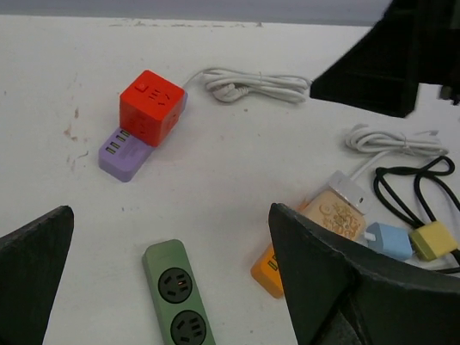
Question: How much left-right adjustment before the fingers are lined up with the purple plug at column 122, row 155?
[a] 7 centimeters left
[b] 7 centimeters right
Answer: a

Question: What advance is still needed to bring the fingertips level with the purple plug at column 122, row 155?
[a] 20 centimeters
[b] 14 centimeters
Answer: a

